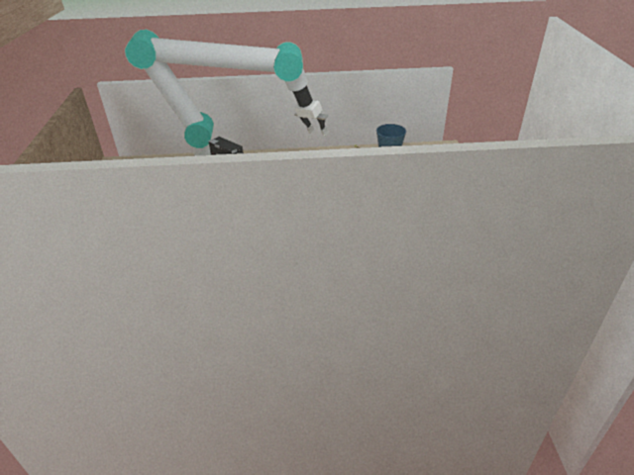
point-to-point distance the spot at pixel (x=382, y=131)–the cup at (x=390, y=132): 0.03 m
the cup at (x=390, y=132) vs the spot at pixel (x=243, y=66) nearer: the spot at pixel (x=243, y=66)
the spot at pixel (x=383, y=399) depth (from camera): 1.01 m
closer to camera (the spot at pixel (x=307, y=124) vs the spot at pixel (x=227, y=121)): the spot at pixel (x=307, y=124)
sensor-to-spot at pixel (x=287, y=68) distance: 1.26 m
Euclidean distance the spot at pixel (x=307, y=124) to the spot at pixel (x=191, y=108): 0.33 m
